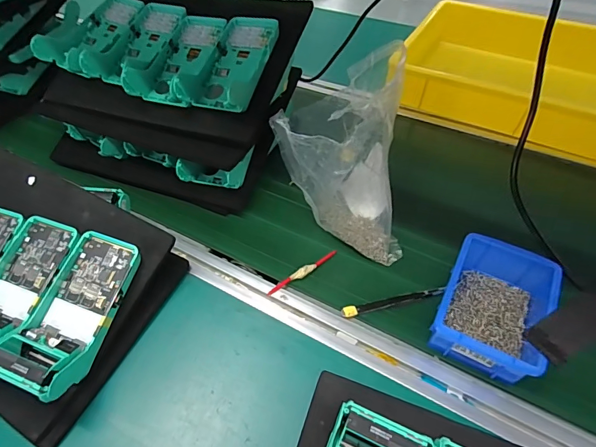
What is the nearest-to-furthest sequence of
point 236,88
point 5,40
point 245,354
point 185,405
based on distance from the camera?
1. point 185,405
2. point 245,354
3. point 236,88
4. point 5,40

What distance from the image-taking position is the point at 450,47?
0.84m

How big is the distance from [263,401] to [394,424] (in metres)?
0.14

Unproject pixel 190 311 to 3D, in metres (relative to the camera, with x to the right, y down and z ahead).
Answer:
(-0.132, 0.107, 0.458)

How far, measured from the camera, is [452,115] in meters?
0.70

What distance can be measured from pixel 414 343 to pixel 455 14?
0.69 meters

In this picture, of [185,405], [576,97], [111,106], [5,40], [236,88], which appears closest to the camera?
[185,405]

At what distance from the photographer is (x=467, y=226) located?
0.56 m

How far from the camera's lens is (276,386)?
0.41 metres

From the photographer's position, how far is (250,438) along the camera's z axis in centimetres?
37.2

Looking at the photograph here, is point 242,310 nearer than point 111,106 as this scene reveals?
Yes

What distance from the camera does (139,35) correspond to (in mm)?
580

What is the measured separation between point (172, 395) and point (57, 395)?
0.11 m

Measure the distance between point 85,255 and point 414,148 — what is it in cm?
56.4

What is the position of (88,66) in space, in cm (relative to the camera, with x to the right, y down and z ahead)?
(-29.1, -21.8, 51.4)

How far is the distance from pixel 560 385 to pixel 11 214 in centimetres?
66.1

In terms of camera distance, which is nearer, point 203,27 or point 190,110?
point 190,110

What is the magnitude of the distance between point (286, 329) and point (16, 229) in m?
0.35

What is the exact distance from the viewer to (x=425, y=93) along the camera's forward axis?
694mm

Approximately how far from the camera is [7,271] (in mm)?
408

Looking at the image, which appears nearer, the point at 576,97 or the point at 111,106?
the point at 111,106

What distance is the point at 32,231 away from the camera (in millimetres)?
429

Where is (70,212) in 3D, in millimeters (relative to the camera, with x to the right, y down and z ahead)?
(-281, -14, 450)
